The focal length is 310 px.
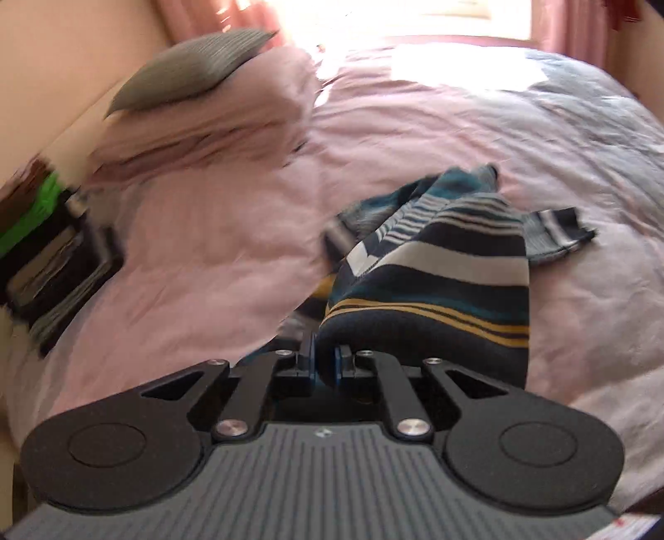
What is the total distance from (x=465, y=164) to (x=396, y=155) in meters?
0.140

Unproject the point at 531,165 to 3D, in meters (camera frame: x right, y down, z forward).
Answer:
(0.415, -0.196, 0.495)

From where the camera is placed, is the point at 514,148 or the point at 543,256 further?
the point at 514,148

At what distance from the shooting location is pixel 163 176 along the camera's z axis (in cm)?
73.2

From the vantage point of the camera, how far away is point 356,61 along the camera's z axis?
37.23 inches

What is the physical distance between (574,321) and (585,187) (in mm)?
327

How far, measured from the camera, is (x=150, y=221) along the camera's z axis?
0.638 metres

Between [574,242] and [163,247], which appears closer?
[574,242]

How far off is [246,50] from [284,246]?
61.3 cm

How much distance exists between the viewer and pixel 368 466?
49 millimetres

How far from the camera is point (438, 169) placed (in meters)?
0.524

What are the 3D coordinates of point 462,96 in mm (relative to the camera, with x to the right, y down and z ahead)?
(378, -457, 694)

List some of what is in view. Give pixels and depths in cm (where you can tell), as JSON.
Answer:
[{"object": "striped garment", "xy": [439, 266]}, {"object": "grey pillow", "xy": [186, 69], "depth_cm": 58.4}, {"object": "sunlit window", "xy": [464, 20]}, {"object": "bed", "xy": [233, 232], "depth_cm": 55.1}]

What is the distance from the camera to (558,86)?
2.156 feet

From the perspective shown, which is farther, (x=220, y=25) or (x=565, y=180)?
(x=220, y=25)

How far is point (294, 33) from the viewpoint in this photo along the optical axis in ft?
4.503

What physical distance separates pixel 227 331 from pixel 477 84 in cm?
92.5

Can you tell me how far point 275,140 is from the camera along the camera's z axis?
0.652 meters
